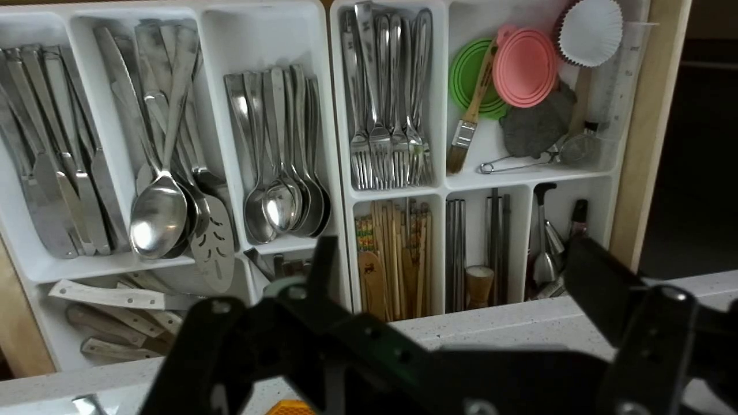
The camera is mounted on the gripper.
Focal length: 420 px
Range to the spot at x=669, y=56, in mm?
504 mm
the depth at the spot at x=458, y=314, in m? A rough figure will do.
0.49 m
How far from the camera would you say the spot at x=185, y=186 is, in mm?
485 mm
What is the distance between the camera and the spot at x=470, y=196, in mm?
594 mm
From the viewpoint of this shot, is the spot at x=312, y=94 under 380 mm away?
No
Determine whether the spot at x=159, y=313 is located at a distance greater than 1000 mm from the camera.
No
